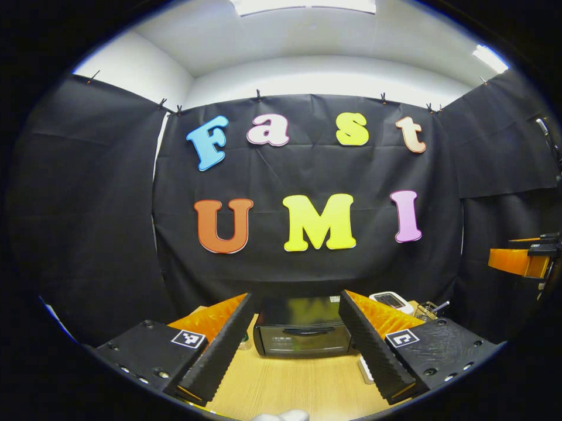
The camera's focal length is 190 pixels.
### Estimate depth: the electric oven at pixel <303, 334>. No need to be exact.
373 millimetres.

### I want to know how far the white toaster at pixel <391, 300> is from the camera. No need to be exact.
500 millimetres.

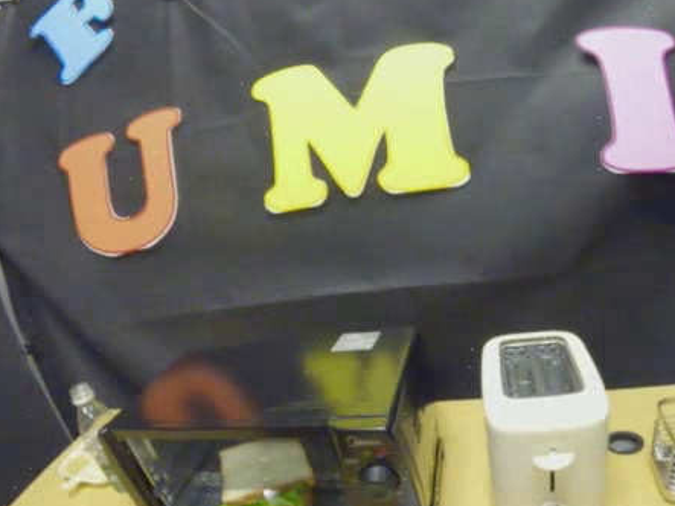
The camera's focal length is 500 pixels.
### Estimate depth: the oven at pixel <389, 410>. No need to be exact.
402 millimetres.

### I want to know how far the surface at <375, 345> is from the camera. No need to be exact.
557 millimetres.

